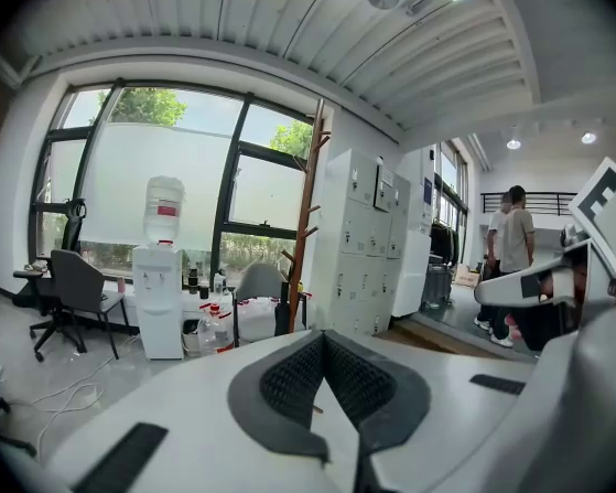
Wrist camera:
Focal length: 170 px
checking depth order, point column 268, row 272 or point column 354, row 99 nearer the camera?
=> point column 268, row 272
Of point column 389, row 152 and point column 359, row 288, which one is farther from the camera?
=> point column 389, row 152
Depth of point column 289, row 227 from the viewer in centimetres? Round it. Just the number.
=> 188
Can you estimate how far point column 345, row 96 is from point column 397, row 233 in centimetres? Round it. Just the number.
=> 170
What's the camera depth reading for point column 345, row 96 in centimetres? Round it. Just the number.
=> 156
